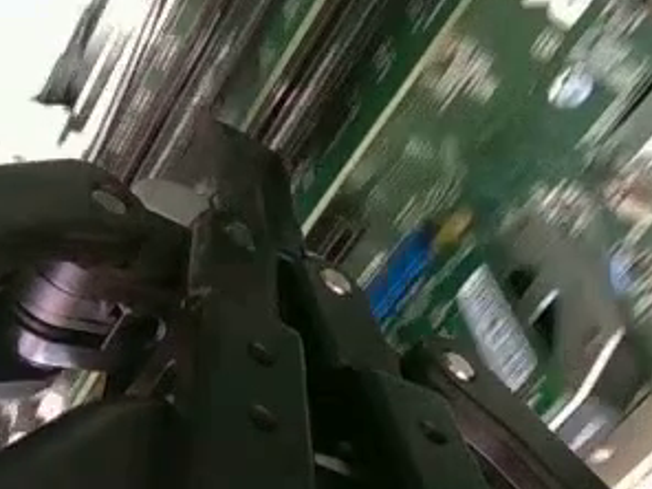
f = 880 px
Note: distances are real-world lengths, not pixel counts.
The Euclidean distance from pixel [40, 172] to pixel [523, 479] measures 7.3 cm.
In this image, the depth of pixel [523, 479] is roughly 11.4 cm.
Looking at pixel [507, 353] and pixel [353, 214], what sits nearer the lens is pixel [507, 353].
Looking through the camera, pixel [404, 51] is about 17.3 cm away.
From the lens, pixel [18, 36] is about 17.1 cm away.
The depth at pixel [40, 172] is 11.2 cm.
